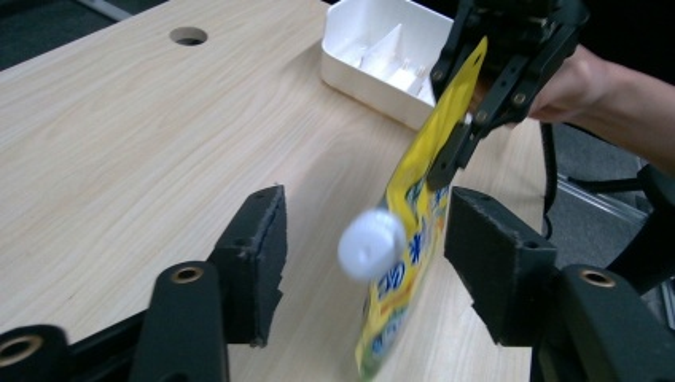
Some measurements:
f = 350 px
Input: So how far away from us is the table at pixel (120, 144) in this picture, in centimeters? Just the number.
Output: 34.4
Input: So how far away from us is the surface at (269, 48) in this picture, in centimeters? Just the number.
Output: 49.7
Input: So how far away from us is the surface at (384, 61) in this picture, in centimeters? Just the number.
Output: 49.7
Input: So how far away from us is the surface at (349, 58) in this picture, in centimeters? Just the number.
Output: 50.5
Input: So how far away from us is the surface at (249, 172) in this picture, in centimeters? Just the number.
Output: 35.4
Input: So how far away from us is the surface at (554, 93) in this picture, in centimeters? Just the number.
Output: 22.5
